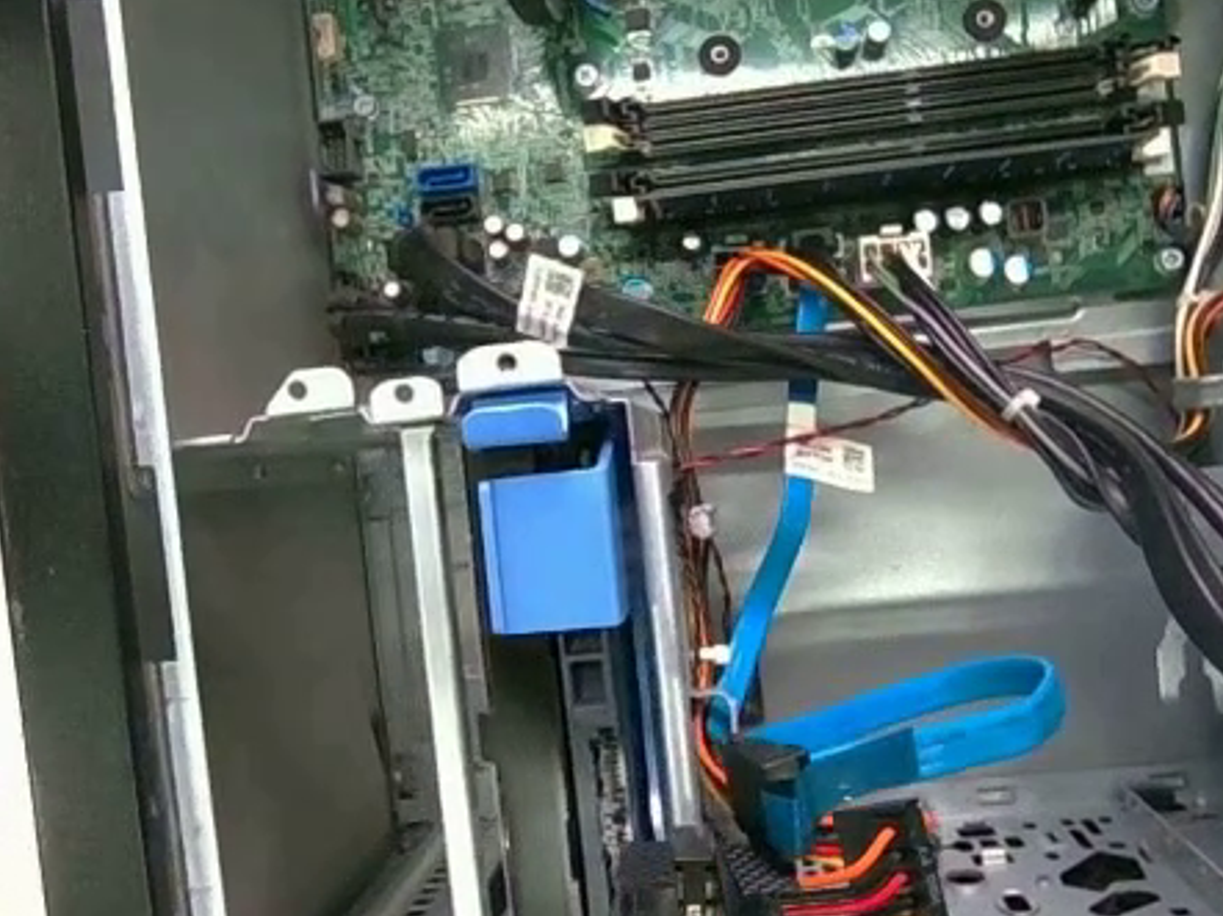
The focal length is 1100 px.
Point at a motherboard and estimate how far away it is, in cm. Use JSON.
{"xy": [637, 40], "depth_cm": 31.9}
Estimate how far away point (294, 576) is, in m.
0.28
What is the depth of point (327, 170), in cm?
31.9
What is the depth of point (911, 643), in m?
0.34
